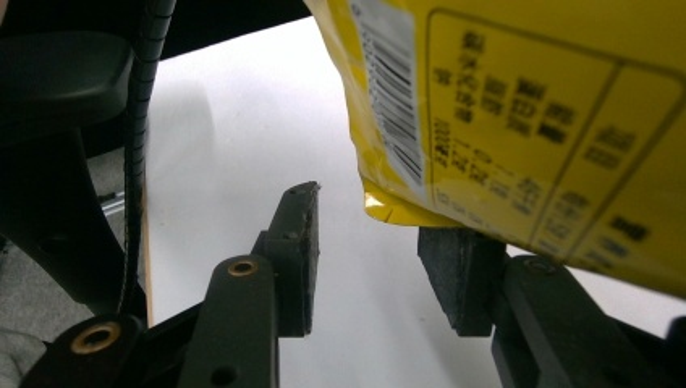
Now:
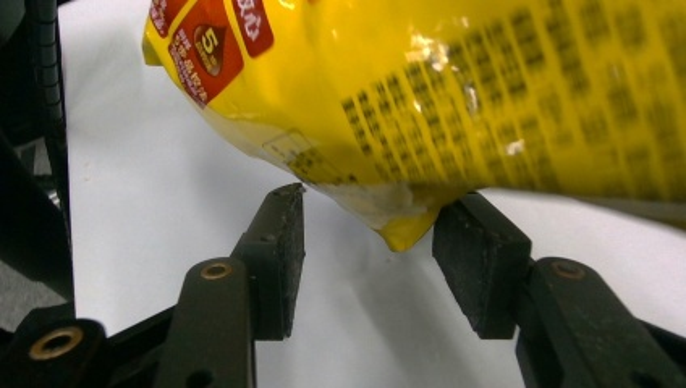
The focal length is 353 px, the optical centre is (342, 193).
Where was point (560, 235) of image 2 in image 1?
hidden
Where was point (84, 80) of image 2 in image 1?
[164, 130]
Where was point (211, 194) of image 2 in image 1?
hidden
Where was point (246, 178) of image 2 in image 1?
hidden
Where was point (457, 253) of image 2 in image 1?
on the gripper
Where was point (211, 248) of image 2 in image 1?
hidden
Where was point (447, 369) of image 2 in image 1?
out of view
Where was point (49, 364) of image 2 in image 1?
on the gripper
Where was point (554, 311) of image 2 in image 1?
on the gripper
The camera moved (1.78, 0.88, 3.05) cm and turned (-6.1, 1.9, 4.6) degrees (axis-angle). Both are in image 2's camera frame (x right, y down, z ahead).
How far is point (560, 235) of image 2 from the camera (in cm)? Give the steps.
In image 1: hidden, so can't triangulate
Depth by eye ≈ 12.7 cm
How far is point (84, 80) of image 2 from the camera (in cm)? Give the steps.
In image 1: (164, 130)
Lens distortion: small
With the camera's turn undone = (164, 130) rotated by (6.1, -1.9, -4.6) degrees = (138, 105)
Disparity in x = 138 − 84 = 54 px
Pixels from centre = 138 − 342 = -204 px
Depth = (focal length × move right − pixels from centre × move ahead) / disparity = (353 × 1.78 − (-204) × 3.05) / 54 = (628.34 − (-622.2)) / 54 = 1250.54 / 54 = 23.2 cm
